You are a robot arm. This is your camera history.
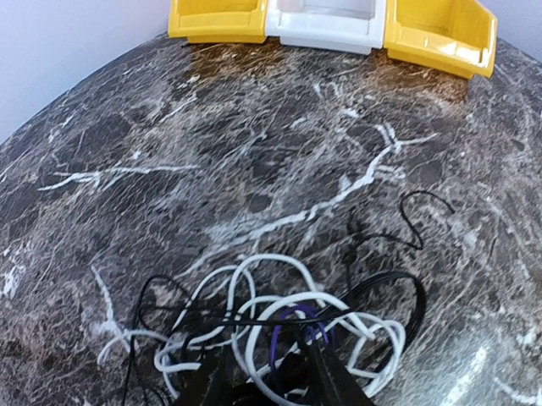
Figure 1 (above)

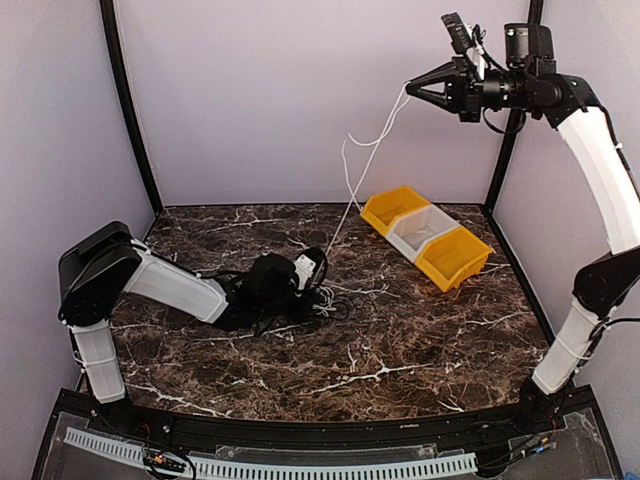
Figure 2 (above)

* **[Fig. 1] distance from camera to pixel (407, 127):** 214 millimeters
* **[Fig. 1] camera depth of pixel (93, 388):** 130 millimeters
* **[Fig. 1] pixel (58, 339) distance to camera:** 147 millimeters
